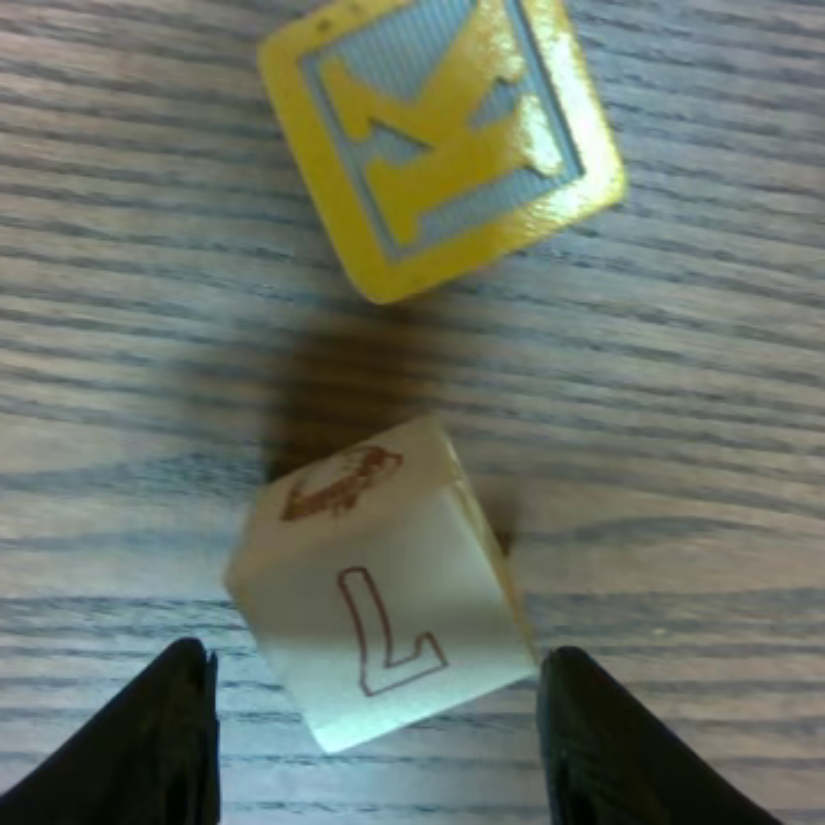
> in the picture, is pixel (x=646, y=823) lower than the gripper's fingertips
yes
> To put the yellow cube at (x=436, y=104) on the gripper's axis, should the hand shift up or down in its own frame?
up
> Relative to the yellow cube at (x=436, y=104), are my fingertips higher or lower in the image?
lower
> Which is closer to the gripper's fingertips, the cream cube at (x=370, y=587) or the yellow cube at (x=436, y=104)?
the cream cube
